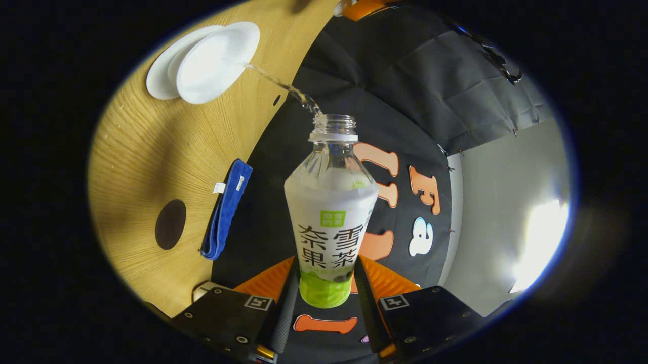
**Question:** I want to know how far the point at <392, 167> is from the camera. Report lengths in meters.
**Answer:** 0.748 m.

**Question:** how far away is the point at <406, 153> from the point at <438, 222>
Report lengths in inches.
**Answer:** 22.9 in.

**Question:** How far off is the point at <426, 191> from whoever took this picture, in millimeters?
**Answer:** 870 mm.

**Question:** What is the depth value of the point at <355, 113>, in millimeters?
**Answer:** 713 mm.

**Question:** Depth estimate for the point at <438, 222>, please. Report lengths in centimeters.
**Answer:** 89.0 cm.

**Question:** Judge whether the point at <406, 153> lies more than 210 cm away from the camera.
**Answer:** No.

